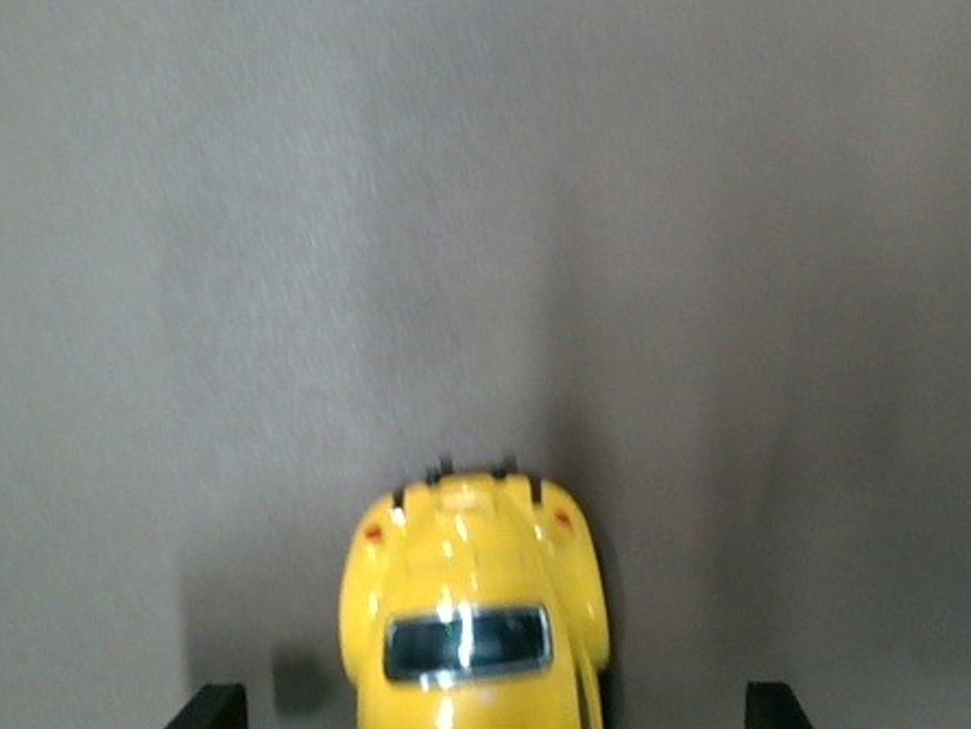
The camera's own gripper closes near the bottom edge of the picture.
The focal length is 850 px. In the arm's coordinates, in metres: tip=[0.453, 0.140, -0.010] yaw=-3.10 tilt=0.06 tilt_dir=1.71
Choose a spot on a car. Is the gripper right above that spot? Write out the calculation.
Car: at (483, 686)
Spot straight below the gripper: (499, 700)
Error right in the image ≈ 0.000 m
Error up in the image ≈ 0.021 m
Image right, in the arm's axes = (cos(yaw), sin(yaw)) = (cos(-3.10), sin(-3.10)) = (-0.999, -0.042)
Image up, in the arm's axes = (-sin(yaw), cos(yaw)) = (0.042, -0.999)
Move = error right × image right + error up × image up = 0.000 × (-0.999, -0.042) + 0.021 × (0.042, -0.999) = (0.001, -0.021) m
Goal = tip + move = (0.453, 0.140) + (0.001, -0.021) = (0.454, 0.119) m
Length of the move = √(0.001² + (-0.021)²) = 0.021 m
Lined up (within 0.02 m)? 0.021 ≥ 0.02, so no
